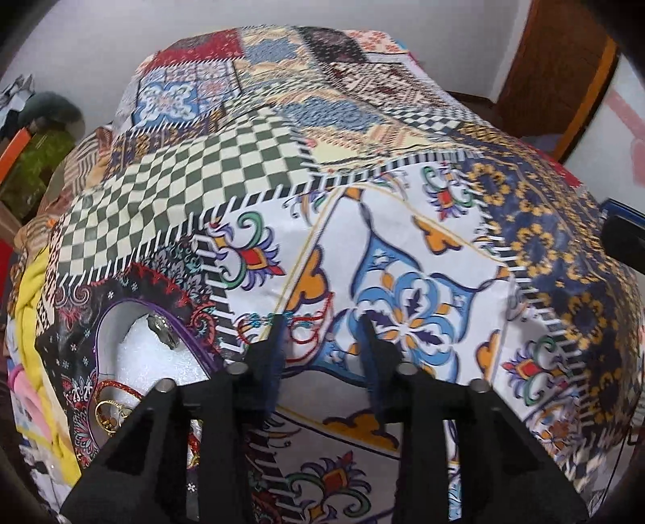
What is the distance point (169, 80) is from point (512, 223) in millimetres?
584

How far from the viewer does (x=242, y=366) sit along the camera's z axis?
8.1 centimetres

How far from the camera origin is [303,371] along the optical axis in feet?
0.405

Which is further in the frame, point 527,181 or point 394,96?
point 394,96

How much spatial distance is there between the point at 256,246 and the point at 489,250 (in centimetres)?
16.4

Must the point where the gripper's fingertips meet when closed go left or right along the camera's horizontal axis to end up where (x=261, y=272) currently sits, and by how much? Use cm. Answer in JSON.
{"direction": "left", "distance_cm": 3.5}

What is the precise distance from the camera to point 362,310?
5.51 inches

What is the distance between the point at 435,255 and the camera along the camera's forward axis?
15.1 centimetres

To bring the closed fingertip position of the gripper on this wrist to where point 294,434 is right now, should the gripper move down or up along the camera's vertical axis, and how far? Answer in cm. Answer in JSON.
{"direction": "down", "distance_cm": 5.6}

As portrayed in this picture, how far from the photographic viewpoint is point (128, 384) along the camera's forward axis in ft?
0.293

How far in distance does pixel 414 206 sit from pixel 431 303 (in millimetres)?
64

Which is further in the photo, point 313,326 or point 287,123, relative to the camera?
point 287,123

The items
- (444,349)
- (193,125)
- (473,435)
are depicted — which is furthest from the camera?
(193,125)

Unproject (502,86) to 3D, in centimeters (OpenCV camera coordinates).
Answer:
(144.8, -139.9, 122.1)

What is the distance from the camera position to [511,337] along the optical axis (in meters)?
0.126

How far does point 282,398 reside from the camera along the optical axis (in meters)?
0.115

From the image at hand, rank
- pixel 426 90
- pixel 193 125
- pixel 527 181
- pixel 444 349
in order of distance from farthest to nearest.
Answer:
pixel 426 90, pixel 193 125, pixel 527 181, pixel 444 349

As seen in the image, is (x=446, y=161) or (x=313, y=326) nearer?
(x=313, y=326)

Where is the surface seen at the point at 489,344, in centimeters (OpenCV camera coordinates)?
(11.0, 5.6, 13.1)

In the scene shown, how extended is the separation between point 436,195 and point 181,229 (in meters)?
0.178

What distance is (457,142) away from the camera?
0.637 ft

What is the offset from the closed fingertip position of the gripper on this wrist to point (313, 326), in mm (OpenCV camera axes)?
(-5, 2, 4)

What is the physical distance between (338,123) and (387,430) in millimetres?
242

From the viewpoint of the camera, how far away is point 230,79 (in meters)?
0.371

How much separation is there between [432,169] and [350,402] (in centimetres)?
16.7

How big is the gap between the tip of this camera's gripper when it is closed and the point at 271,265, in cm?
4.4

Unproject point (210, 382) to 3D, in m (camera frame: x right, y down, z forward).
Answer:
(-0.039, 0.043, 0.072)
